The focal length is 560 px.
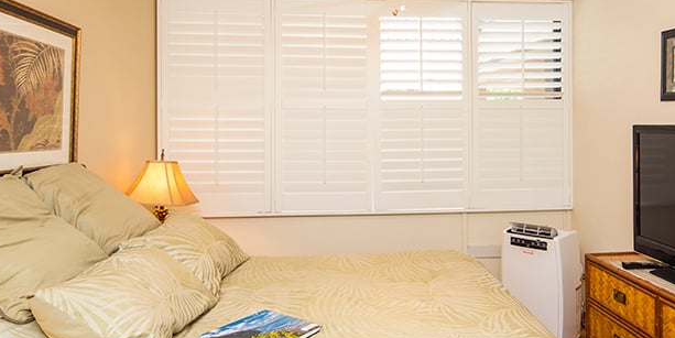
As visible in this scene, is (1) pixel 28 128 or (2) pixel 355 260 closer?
(1) pixel 28 128

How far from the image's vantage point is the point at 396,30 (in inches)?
158

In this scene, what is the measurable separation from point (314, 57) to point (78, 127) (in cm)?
166

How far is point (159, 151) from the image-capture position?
4.02 meters

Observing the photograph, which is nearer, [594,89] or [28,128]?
[28,128]

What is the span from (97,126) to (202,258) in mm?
1243

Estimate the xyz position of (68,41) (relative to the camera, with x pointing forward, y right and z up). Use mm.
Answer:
(2806, -1285, 612)

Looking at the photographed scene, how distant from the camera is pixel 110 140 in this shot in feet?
11.0

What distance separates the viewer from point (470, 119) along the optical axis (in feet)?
13.3

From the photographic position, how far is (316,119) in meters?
4.02

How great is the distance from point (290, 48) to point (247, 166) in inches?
34.8

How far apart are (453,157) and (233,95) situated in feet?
5.34

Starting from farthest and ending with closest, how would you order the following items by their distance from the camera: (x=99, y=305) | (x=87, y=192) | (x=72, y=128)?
(x=72, y=128) > (x=87, y=192) > (x=99, y=305)

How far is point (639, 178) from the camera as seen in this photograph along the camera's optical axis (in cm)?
276

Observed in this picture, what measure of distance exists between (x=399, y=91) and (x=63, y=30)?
7.07ft

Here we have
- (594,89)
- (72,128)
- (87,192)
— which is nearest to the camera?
(87,192)

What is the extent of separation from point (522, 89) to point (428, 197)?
41.4 inches

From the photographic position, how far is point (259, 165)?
4007 mm

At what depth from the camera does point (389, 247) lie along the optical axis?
13.4ft

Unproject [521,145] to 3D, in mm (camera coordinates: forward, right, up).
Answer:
(4057, 1364, 171)

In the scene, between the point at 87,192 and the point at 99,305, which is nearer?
the point at 99,305

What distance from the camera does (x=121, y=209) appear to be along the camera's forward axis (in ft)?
8.16

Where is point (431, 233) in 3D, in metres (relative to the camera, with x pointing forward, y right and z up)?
(4.10, 0.70, -0.48)
